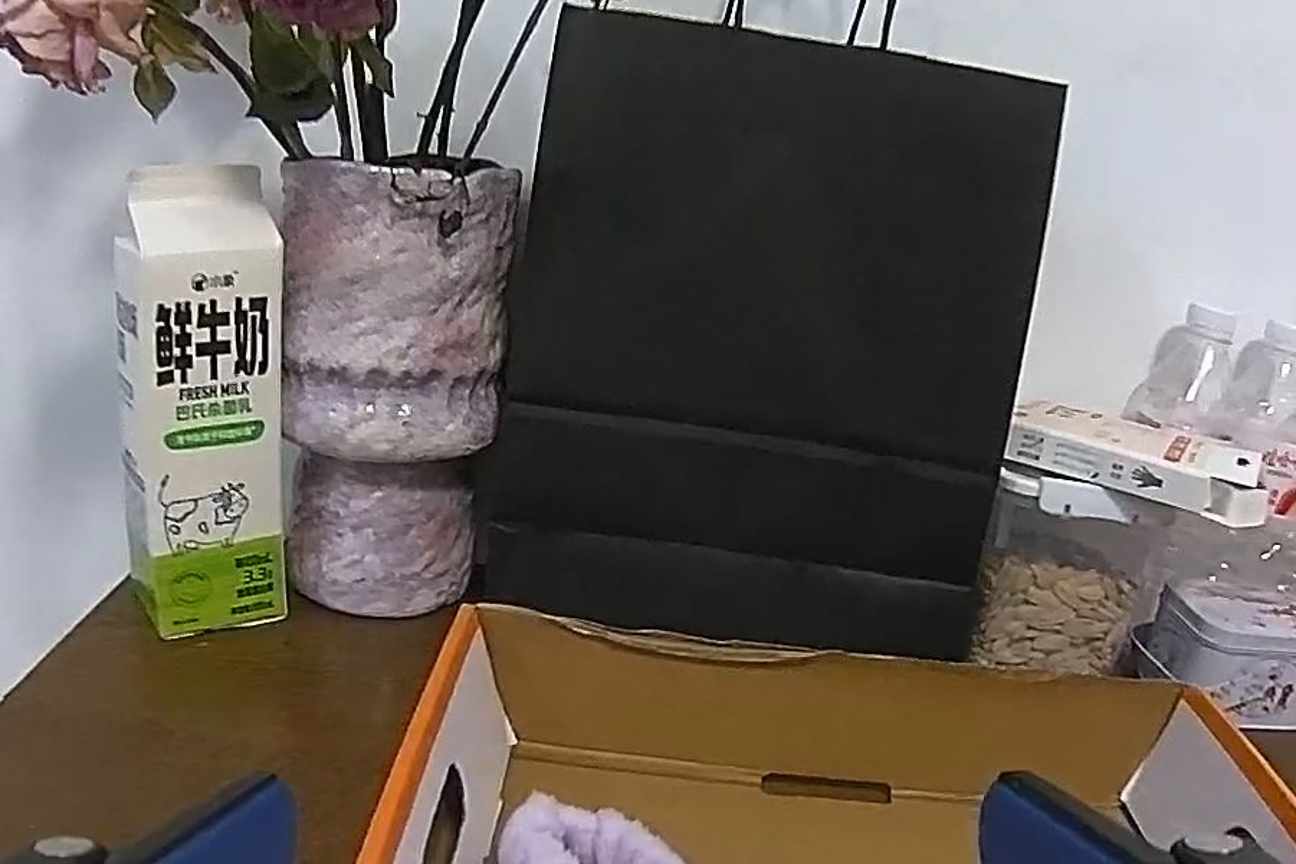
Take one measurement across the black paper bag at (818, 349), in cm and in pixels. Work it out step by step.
Actual size ≈ 25.4 cm
Opposite edges: (507, 297), (1017, 383)
Size in the image = √((1017 - 507)² + (383 - 297)²) = 517 px
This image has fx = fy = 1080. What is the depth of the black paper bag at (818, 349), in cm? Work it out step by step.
Depth = focal length × actual size / size in the image = 1080 × 25.4 / 517 = 53.1 cm
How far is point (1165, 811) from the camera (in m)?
0.424
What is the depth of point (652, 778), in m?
0.452
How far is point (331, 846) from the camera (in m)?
0.384
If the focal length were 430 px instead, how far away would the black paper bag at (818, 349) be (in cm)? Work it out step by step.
Depth = focal length × actual size / size in the image = 430 × 25.4 / 517 = 21.1 cm
